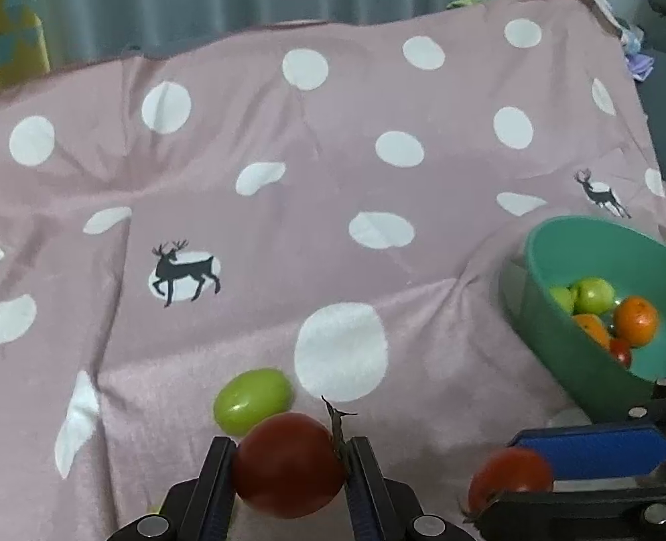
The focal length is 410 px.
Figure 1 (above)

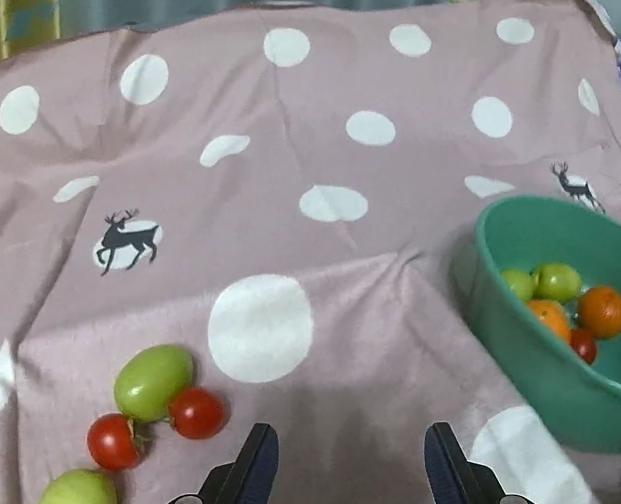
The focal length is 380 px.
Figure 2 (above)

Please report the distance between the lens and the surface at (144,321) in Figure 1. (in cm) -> 30.4 cm
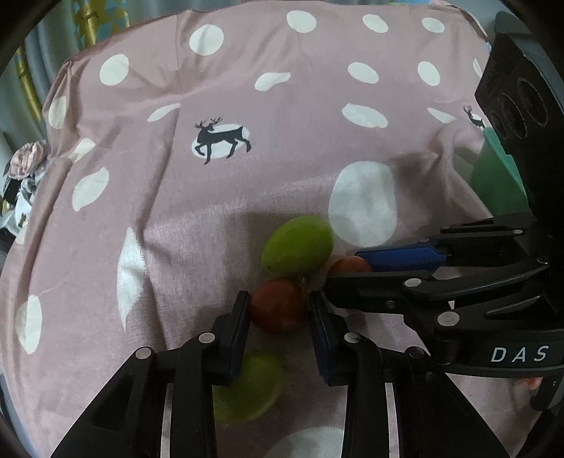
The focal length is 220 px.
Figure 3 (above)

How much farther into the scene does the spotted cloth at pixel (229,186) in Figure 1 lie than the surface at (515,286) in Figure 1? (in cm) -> 17.2 cm
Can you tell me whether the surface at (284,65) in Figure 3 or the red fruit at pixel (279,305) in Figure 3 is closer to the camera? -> the red fruit at pixel (279,305) in Figure 3
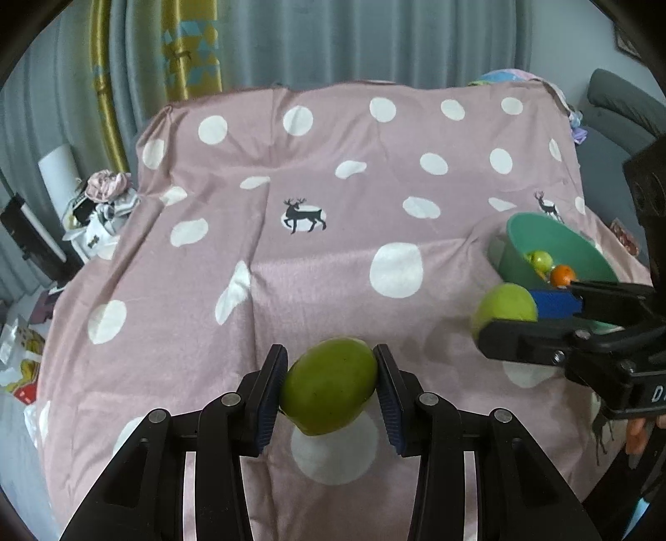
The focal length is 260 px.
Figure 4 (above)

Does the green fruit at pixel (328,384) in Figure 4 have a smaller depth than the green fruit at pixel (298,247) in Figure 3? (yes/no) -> yes
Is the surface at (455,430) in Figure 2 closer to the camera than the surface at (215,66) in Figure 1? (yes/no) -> yes
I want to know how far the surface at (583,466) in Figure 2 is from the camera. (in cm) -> 14.9 cm
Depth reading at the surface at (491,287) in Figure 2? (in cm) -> 18.1 cm
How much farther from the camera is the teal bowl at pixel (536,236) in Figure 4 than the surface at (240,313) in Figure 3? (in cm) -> 19.1 cm
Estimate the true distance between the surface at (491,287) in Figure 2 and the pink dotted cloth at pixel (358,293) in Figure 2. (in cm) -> 9.0 cm
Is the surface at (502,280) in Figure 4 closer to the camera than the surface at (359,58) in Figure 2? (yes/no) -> yes
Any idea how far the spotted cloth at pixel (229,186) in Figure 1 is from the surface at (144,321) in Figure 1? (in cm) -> 25.3 cm
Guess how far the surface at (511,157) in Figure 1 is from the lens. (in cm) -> 57.8 cm
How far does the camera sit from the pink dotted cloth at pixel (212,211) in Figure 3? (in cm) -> 13.5 cm
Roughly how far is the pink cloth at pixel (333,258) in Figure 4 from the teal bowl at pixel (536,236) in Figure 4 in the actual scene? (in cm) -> 30.8 cm
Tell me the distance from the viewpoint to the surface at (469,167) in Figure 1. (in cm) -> 55.1 cm
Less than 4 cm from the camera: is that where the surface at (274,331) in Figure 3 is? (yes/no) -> no
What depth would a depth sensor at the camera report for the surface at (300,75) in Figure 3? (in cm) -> 30.4 cm
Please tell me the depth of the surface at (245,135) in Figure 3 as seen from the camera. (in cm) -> 22.3 cm
